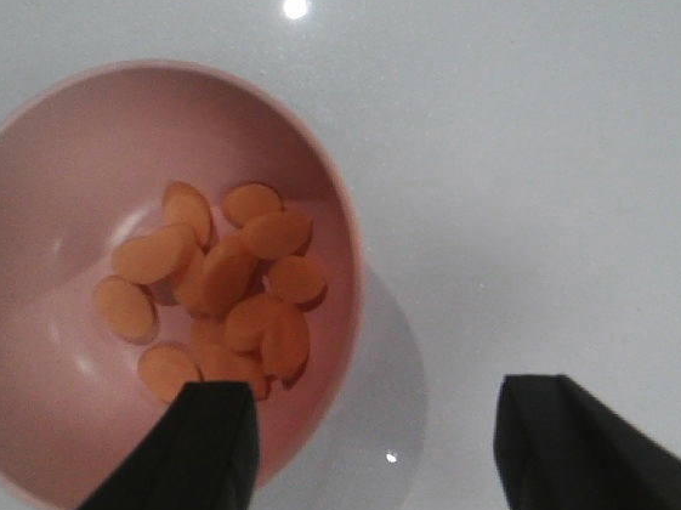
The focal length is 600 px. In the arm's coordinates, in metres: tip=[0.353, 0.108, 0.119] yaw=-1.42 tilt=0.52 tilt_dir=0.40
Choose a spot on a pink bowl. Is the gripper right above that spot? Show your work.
Pink bowl: at (75, 174)
Spot straight below the gripper: (415, 387)
Offset right in the picture ≈ -0.107 m
Offset up in the picture ≈ 0.074 m
Picture right, in the arm's axes = (cos(yaw), sin(yaw)) = (cos(-1.42), sin(-1.42)) = (0.150, -0.989)
Picture up, in the arm's axes = (-sin(yaw), cos(yaw)) = (0.989, 0.150)
Move = offset right · picture right + offset up · picture up = -0.107 · (0.150, -0.989) + 0.074 · (0.989, 0.150) = (0.057, 0.117) m
Goal = tip + move = (0.353, 0.108) + (0.057, 0.117) = (0.410, 0.225) m
Distance to move = √(0.057² + 0.117²) = 0.130 m
Lined up (within 0.02 m)? 0.130 ≥ 0.02, so no
